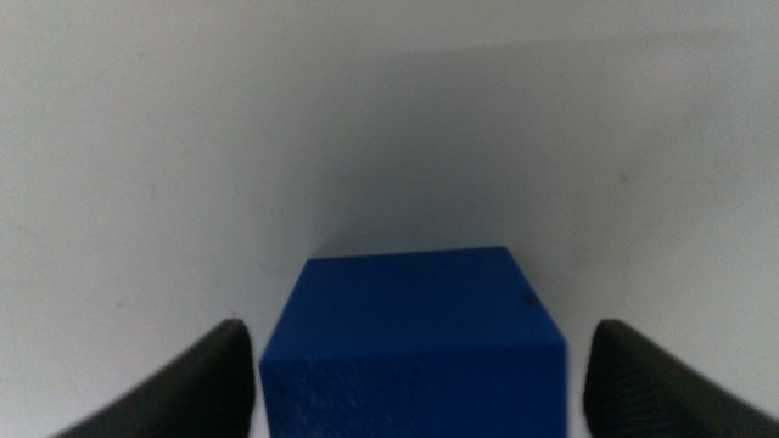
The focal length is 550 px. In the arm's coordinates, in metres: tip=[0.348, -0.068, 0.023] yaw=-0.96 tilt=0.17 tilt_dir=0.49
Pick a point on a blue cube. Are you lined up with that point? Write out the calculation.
Blue cube: at (414, 341)
Going straight down, the gripper lands at: (415, 370)
Error right in the image ≈ -0.001 m
Error up in the image ≈ 0.013 m
Image right, in the arm's axes = (cos(yaw), sin(yaw)) = (cos(-0.96), sin(-0.96)) = (0.574, -0.819)
Image up, in the arm's axes = (-sin(yaw), cos(yaw)) = (0.819, 0.574)
Move = error right * image right + error up * image up = -0.001 * (0.574, -0.819) + 0.013 * (0.819, 0.574) = (0.010, 0.008) m
Goal = tip + move = (0.348, -0.068) + (0.010, 0.008) = (0.358, -0.060) m
Distance to move = sqrt(0.010^2 + 0.008^2) = 0.013 m
Lined up (within 0.02 m)? 0.013 < 0.02, so yes
